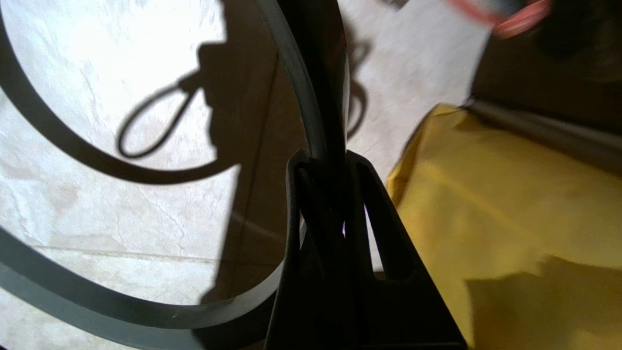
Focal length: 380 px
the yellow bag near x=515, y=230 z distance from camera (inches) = 11.3
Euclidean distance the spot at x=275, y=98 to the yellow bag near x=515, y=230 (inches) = 9.8
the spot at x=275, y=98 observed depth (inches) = 15.2
